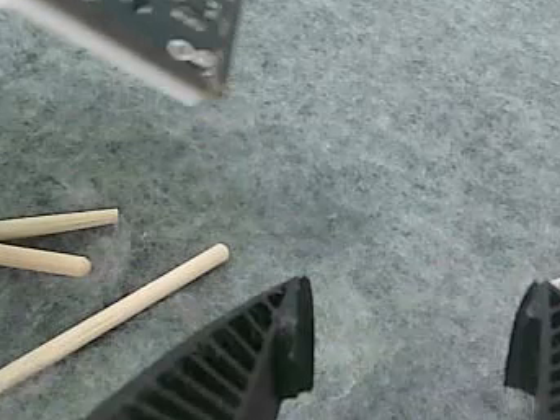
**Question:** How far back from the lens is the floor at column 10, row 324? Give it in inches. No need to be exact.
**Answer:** 8 in

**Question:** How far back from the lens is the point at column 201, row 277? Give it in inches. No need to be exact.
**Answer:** 8 in

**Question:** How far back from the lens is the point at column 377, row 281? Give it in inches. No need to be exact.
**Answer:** 8 in

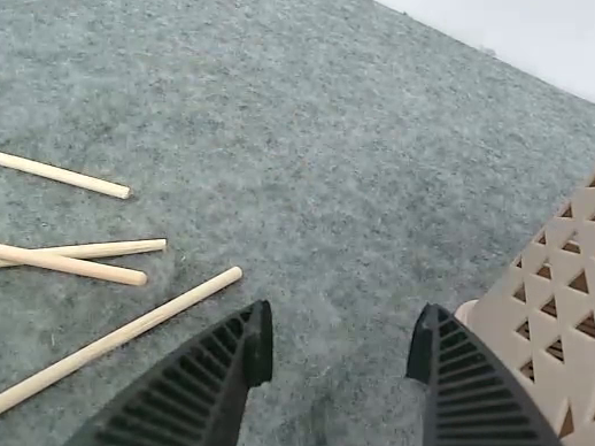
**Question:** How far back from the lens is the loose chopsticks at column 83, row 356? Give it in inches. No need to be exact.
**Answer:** 7 in

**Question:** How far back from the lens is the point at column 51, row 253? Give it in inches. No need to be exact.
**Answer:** 8 in

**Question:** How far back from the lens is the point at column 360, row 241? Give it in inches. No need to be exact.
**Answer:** 9 in

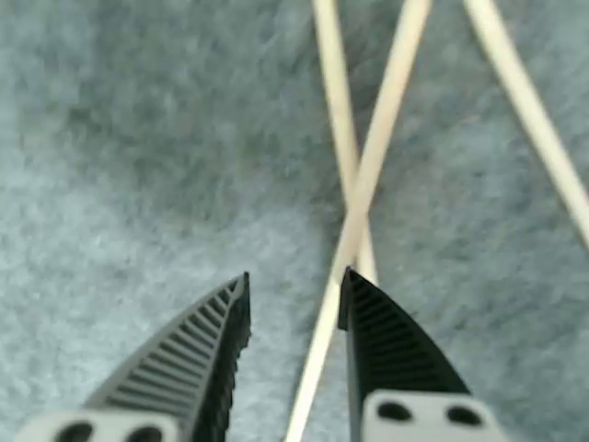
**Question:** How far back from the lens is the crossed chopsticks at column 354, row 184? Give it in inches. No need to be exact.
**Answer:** 5 in

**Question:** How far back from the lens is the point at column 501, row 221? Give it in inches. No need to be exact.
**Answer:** 5 in

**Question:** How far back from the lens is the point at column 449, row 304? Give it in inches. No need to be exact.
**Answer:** 5 in

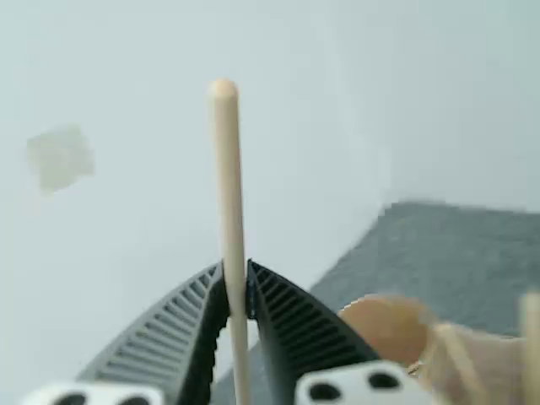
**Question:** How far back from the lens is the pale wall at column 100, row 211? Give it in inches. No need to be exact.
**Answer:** 17 in

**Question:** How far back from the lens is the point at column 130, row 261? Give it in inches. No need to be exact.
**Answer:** 18 in

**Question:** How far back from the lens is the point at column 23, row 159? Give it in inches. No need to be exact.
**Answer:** 15 in

